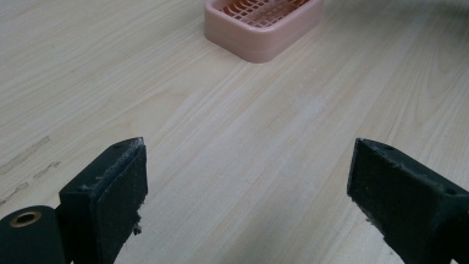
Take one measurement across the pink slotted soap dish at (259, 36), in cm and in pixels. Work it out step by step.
True size ≈ 12.1 cm
Edges: (205, 25), (314, 25)
Size in the image = 314 - 205 = 109 px
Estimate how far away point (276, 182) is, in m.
0.190
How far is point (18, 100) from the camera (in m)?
0.233
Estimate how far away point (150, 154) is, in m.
0.202
